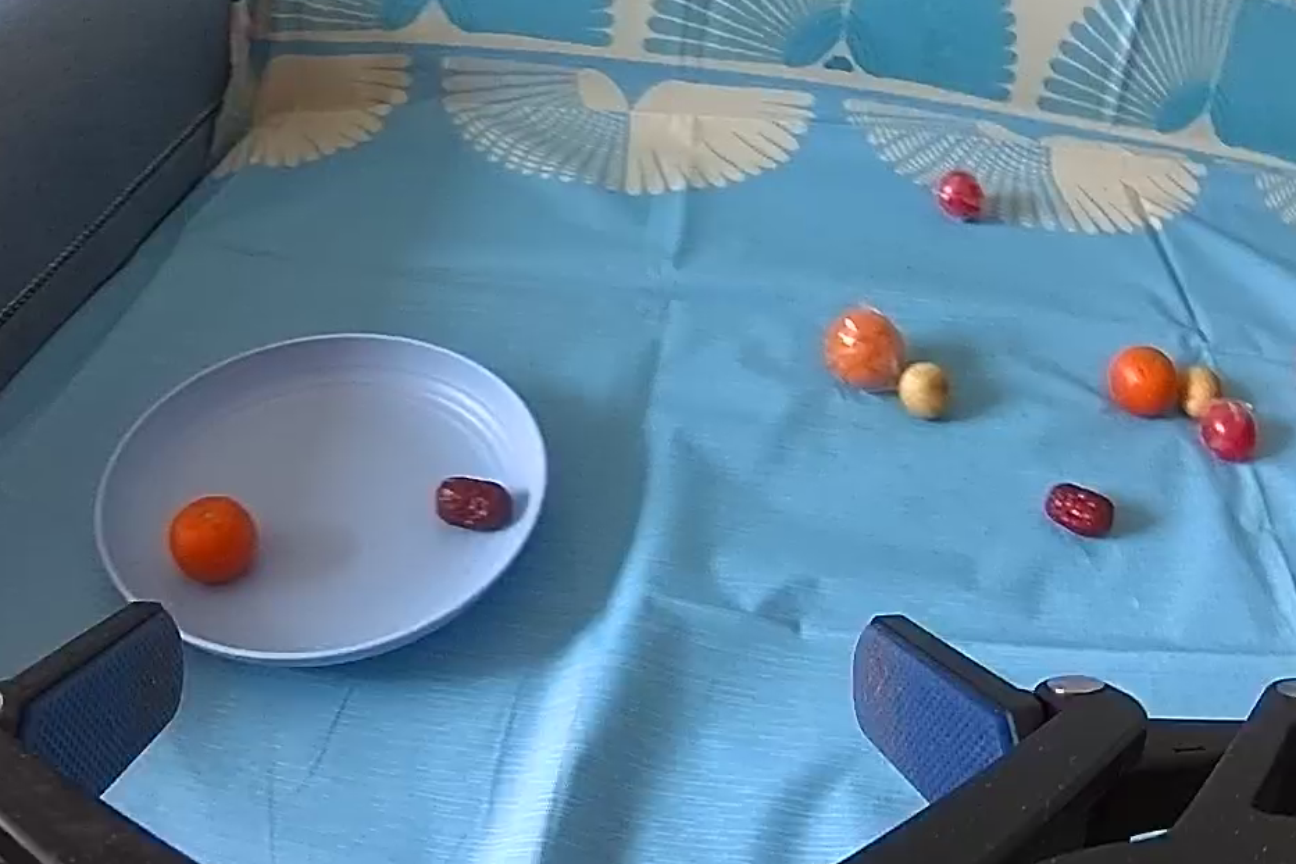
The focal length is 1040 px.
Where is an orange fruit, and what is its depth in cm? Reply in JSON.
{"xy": [216, 536], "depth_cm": 41.4}
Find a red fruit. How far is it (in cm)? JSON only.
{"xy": [1225, 429], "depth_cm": 43.6}
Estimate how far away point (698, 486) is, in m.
0.46
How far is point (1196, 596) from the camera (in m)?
0.38
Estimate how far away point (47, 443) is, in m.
0.48
